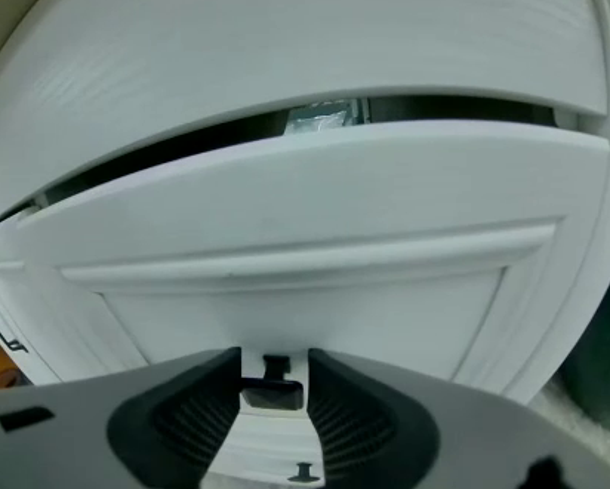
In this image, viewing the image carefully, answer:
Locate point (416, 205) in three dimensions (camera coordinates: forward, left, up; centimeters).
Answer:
(6.8, -3.6, 1.2)

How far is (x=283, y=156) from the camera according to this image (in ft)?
0.212

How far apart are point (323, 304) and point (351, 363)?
0.030 m

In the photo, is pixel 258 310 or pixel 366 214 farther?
pixel 258 310

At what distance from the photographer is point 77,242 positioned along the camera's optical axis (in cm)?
8.1

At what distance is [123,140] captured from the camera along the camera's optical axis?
0.055 m

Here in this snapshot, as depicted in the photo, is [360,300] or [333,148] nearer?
[333,148]

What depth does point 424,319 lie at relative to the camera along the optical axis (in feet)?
0.306

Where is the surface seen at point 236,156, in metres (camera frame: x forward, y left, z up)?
(0.066, 0.021, 0.028)

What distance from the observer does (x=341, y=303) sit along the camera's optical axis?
92 mm

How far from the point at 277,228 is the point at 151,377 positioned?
0.235 feet

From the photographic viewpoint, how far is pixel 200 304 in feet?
0.310

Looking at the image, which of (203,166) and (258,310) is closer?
(203,166)

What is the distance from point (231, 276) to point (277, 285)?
18 millimetres

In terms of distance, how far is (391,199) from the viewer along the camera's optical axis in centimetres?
6.8

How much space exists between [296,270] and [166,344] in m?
0.094

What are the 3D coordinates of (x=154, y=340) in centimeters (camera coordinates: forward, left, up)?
(10.6, 8.5, -5.6)

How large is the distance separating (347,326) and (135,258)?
0.333 feet

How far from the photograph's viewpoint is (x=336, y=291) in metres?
0.088

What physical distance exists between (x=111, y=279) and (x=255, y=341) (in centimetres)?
8.2

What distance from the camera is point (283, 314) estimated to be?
96 millimetres
